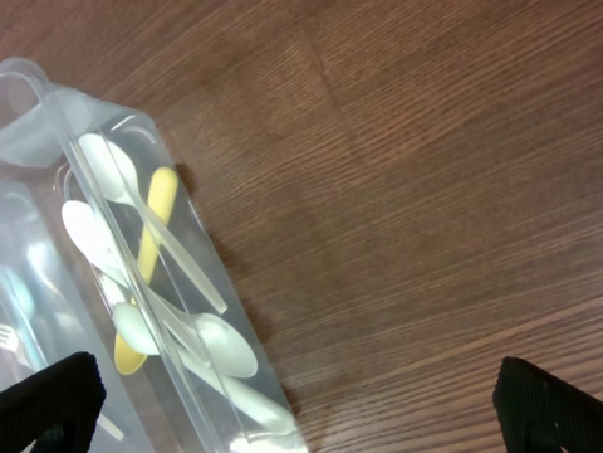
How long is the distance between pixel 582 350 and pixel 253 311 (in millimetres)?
204

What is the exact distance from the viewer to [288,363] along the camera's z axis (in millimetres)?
288

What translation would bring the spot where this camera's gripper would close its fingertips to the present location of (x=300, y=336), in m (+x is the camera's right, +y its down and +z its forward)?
(0.001, 0.042, 0.188)

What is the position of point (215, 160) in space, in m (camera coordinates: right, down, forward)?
(-0.061, -0.046, 0.287)

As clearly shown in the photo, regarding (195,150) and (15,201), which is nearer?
(195,150)

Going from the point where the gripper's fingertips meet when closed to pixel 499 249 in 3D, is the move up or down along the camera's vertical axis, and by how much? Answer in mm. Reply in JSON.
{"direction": "up", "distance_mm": 21}

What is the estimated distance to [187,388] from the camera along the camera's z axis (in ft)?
1.03

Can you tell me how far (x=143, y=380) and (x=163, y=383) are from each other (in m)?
0.02

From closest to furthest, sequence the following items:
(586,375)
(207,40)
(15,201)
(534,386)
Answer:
(534,386) → (586,375) → (207,40) → (15,201)

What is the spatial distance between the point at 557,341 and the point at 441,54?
178 mm

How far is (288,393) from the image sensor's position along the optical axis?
0.29 m

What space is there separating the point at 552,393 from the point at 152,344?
0.911 feet

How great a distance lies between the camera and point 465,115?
23.5 cm

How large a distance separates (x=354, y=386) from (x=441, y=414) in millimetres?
57

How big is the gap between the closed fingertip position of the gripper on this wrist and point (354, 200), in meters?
0.18

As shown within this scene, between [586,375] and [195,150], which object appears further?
[195,150]

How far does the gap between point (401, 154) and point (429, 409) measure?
164 millimetres

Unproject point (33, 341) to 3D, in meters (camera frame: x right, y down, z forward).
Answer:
(-0.242, 0.104, 0.362)

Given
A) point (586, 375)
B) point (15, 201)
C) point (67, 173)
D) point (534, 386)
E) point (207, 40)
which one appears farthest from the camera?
point (15, 201)

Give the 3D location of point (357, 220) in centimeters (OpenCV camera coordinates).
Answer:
(3.6, -0.4, 26.2)

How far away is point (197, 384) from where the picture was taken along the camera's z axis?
31.1 cm

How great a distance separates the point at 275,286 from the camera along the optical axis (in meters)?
0.28

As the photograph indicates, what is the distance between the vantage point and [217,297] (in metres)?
0.29

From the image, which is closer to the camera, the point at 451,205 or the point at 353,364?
the point at 451,205

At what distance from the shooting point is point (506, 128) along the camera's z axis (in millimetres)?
229

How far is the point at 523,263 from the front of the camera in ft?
0.77

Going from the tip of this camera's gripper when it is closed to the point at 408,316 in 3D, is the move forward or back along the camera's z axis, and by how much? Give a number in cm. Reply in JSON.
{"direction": "forward", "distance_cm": 16.4}
